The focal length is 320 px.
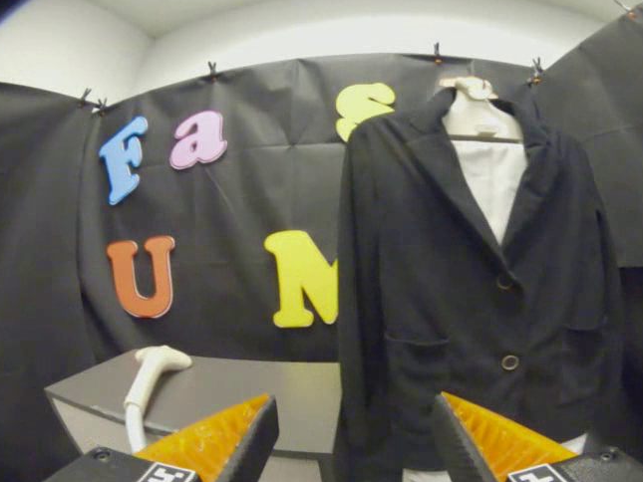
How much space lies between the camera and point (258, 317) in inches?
36.61

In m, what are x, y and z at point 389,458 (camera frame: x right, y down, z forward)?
(0.100, 0.411, 0.404)

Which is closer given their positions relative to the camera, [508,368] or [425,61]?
[508,368]

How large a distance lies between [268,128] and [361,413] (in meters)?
0.91

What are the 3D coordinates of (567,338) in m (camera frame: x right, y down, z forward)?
(0.370, 0.161, 0.358)

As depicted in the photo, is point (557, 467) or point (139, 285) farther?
point (139, 285)

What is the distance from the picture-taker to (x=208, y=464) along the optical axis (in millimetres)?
75

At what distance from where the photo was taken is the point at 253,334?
0.93 m

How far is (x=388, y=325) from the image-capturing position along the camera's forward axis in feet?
1.44

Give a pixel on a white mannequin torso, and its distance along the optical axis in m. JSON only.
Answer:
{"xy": [490, 164], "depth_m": 0.421}

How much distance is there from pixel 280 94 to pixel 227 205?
0.45 meters

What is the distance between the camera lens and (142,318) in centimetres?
95.2

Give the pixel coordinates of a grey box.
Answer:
(256,388)

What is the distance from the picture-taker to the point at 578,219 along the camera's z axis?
1.241ft

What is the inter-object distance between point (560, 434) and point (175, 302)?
1083mm

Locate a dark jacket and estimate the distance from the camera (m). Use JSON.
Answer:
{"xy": [474, 300], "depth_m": 0.395}

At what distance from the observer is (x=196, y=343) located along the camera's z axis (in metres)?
0.94

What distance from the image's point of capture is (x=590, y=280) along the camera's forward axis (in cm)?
36.2

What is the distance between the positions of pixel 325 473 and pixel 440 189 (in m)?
0.46

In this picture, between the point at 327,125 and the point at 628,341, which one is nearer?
the point at 628,341
